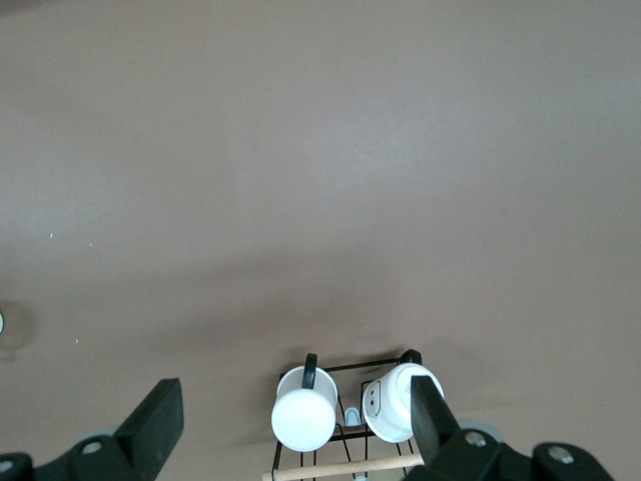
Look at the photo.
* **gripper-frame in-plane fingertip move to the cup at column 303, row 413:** 12 millimetres left and 211 millimetres down
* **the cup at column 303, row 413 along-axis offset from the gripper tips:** 334 millimetres
